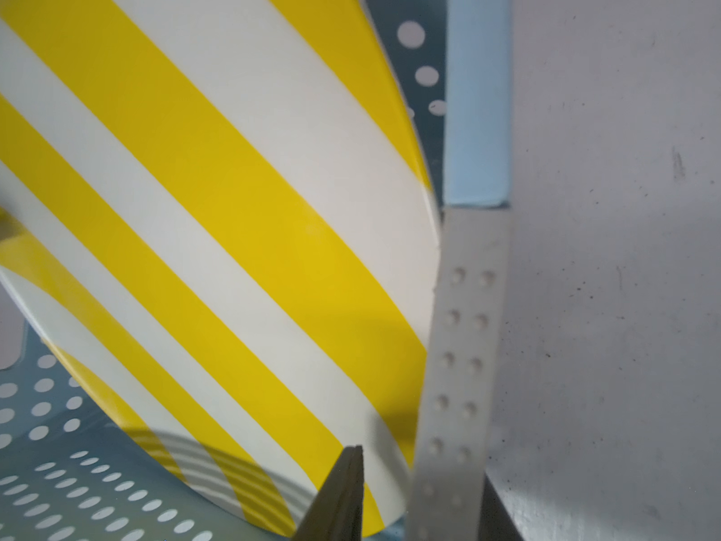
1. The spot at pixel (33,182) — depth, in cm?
12.9 centimetres.
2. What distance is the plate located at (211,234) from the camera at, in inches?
4.1 inches.
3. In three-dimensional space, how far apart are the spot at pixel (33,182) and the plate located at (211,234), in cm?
8.8 centimetres.
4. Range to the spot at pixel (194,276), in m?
0.115 metres.
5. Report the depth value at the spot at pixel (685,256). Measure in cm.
10.2 centimetres.
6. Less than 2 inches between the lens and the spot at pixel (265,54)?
No.
